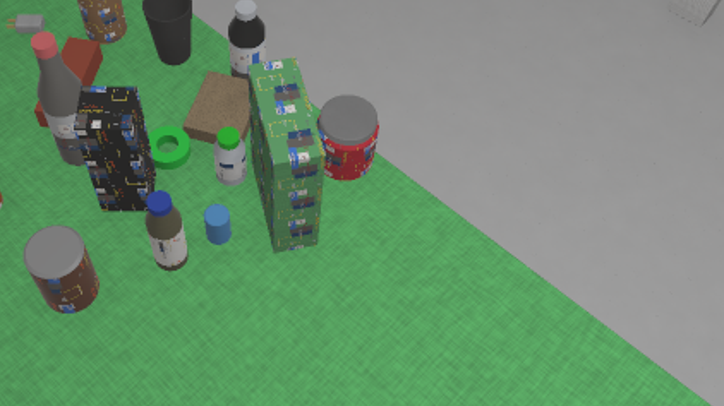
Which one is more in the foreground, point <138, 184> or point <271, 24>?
point <138, 184>
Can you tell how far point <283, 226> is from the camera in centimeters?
105.4
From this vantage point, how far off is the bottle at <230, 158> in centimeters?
110.3
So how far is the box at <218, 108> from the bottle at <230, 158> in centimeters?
12.4
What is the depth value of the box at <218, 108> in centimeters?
119.4
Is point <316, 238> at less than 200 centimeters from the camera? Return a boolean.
true
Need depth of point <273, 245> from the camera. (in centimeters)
109.2
